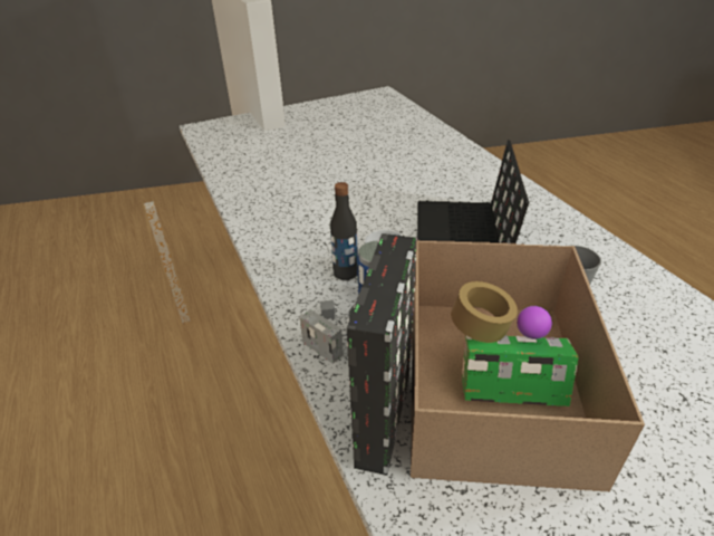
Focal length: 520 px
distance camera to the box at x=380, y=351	0.6 m.
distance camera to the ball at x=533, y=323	0.9 m.
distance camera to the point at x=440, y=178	1.6 m.
